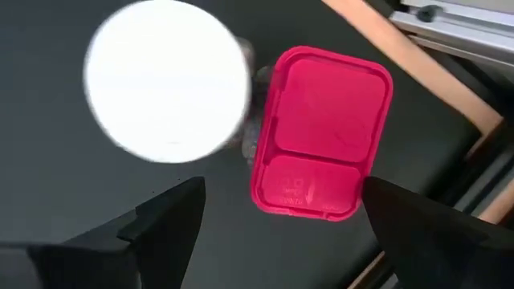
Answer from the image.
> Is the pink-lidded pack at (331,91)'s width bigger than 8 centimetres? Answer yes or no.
No.
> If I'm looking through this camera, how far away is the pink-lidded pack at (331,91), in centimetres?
9.9 centimetres.
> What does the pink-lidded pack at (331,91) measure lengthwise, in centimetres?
6.6 centimetres.
